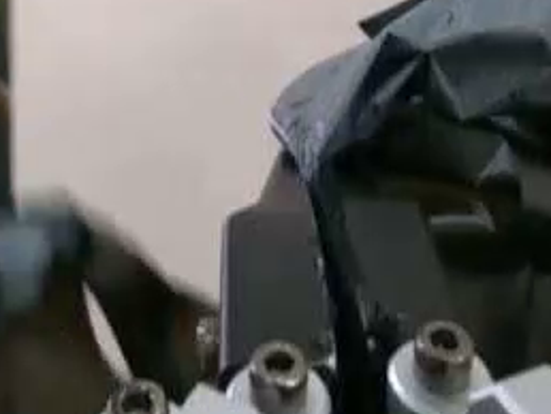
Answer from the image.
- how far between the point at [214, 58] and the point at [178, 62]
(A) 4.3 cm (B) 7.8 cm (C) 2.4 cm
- (A)
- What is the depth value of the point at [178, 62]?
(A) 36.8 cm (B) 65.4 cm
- (B)
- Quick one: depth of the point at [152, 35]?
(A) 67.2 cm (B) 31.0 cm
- (A)
